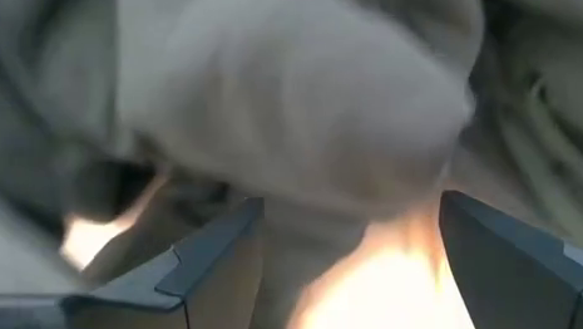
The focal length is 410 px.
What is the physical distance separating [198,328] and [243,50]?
2.29 inches

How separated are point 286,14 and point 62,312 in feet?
0.237

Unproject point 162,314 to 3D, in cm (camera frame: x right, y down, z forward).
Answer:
(-1.7, 2.0, 5.5)

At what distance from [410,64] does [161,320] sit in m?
0.071

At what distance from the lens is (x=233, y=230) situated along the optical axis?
8.5 cm

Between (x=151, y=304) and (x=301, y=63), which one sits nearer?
(x=151, y=304)

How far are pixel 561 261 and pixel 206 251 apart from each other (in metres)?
0.061

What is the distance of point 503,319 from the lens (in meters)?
0.078

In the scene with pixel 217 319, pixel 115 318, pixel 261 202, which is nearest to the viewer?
pixel 115 318

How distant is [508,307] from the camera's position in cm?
7.6

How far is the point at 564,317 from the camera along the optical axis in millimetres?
60

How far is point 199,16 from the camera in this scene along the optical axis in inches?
3.80

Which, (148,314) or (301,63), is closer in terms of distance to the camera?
(148,314)

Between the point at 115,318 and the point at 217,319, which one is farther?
the point at 217,319

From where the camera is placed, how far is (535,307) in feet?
0.218

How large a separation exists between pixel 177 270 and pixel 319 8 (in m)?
0.062

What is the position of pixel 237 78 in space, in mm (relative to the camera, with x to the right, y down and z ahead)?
(-13, -20, 96)

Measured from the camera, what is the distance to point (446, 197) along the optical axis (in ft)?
0.339

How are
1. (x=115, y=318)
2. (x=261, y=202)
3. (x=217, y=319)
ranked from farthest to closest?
(x=261, y=202) → (x=217, y=319) → (x=115, y=318)

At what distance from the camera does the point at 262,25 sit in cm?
9.0

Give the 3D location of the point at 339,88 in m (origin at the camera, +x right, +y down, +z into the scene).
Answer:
(0.011, -0.017, 0.091)

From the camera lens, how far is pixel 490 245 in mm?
80

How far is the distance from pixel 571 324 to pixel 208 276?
5.6 centimetres
